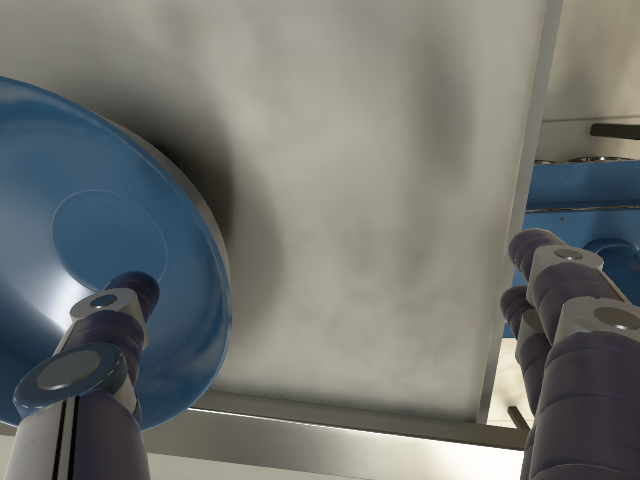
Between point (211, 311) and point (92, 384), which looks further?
point (211, 311)

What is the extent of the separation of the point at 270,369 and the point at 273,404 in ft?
0.08

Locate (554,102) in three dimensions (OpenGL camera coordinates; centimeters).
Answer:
(67.2, 39.4, -93.9)

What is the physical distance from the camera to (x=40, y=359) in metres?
0.19

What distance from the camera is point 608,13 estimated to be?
0.86 metres

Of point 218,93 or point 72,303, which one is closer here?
point 218,93

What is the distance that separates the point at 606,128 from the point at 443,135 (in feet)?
3.49

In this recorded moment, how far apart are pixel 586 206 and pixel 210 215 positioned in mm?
954

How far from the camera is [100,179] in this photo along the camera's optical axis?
171 mm

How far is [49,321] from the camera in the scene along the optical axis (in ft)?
0.64

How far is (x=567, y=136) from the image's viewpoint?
3.188 feet

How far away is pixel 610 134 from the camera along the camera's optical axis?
890mm

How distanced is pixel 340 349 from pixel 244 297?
72mm

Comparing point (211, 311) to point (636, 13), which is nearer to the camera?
point (211, 311)

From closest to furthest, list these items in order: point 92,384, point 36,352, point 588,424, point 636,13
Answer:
point 588,424 → point 92,384 → point 36,352 → point 636,13

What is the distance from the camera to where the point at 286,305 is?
0.21 meters

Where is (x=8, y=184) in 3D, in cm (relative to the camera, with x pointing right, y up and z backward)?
(-15.9, 2.8, -16.8)

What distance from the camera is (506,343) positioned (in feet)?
4.09

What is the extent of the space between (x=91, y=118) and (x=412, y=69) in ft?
0.45

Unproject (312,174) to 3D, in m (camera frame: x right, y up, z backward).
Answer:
(-0.004, 0.035, -0.176)

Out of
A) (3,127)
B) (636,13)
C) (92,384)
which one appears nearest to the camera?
(92,384)

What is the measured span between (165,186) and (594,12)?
47.27 inches

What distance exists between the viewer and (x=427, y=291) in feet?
0.66
